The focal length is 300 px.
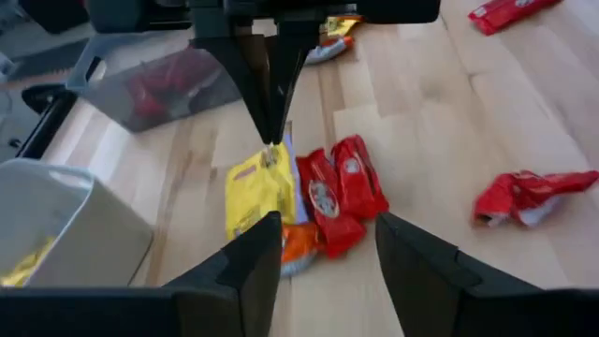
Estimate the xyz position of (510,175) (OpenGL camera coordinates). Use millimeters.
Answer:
(138, -3, -199)

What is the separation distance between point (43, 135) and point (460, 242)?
52.5cm

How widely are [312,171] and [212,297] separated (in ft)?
0.674

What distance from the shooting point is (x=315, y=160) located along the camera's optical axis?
255mm

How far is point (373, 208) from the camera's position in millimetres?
225

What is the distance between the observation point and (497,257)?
19.6cm

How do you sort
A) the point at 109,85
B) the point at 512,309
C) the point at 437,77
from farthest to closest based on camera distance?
1. the point at 109,85
2. the point at 437,77
3. the point at 512,309

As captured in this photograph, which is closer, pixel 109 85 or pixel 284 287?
pixel 284 287

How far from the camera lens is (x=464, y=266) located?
0.218 feet

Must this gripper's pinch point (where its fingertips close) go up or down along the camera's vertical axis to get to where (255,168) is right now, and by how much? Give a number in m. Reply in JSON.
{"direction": "up", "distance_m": 0.021}

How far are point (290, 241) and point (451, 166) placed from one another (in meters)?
0.141

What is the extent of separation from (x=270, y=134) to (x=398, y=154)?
0.119 meters

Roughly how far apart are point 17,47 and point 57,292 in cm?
472.5

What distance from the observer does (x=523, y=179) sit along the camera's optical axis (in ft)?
0.650

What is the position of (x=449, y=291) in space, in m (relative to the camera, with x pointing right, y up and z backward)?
(0.031, -0.025, -0.062)

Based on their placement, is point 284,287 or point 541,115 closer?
point 284,287

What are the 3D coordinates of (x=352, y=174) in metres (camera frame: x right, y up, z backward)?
(0.039, -0.002, -0.236)

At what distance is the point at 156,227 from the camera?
28.8cm

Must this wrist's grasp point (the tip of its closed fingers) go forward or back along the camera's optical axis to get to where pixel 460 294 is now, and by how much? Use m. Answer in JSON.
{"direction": "back", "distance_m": 0.051}

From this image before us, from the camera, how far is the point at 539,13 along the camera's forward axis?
311 millimetres

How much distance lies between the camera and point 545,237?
7.67 inches

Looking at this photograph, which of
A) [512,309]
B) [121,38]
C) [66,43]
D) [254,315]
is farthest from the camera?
[66,43]

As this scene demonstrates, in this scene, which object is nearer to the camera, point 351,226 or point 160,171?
point 351,226

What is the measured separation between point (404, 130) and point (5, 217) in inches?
14.64

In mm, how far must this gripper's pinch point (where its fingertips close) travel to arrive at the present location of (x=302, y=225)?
114

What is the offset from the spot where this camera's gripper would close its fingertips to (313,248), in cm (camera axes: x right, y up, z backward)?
(-0.2, -3.6, -10.7)

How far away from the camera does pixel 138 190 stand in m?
0.323
